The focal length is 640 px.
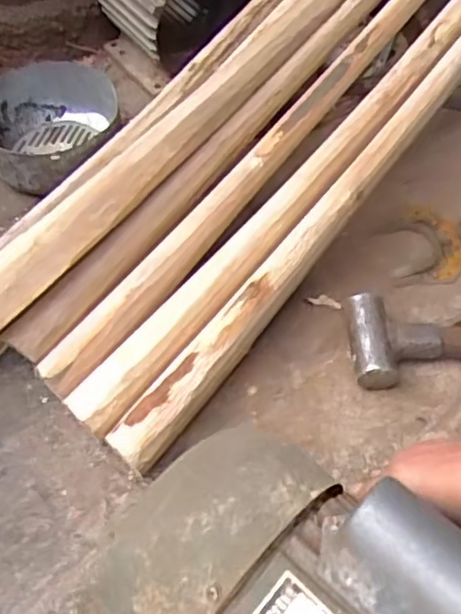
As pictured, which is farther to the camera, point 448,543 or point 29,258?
point 29,258

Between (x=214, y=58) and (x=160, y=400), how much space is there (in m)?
0.452

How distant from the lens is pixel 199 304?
622 mm

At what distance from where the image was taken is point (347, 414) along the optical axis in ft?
2.036

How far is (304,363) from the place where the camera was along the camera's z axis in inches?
25.53

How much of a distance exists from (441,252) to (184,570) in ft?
1.622

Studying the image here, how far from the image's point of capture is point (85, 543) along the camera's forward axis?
54.3cm

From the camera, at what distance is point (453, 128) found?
86.0 centimetres

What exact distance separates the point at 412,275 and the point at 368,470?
0.756 ft

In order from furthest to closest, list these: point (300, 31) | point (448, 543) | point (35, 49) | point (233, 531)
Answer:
point (35, 49) > point (300, 31) > point (233, 531) > point (448, 543)

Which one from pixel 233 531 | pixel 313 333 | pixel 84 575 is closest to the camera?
pixel 233 531

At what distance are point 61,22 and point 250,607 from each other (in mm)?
867

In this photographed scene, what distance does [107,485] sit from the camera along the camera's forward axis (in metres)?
0.573

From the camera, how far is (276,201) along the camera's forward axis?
0.679 metres

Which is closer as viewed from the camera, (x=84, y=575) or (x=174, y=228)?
(x=84, y=575)

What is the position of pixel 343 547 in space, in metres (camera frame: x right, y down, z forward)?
(0.058, 0.124, 0.334)

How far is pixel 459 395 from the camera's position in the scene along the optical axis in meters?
0.629

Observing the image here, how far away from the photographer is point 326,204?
0.661 metres

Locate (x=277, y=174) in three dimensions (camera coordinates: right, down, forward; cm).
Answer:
(5.3, -15.0, 72.0)

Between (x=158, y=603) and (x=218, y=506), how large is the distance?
0.062m

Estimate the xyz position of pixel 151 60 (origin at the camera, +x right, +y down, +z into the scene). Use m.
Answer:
(-0.112, -0.347, 0.887)

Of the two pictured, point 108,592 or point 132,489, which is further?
point 132,489

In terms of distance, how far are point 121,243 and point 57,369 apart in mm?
145
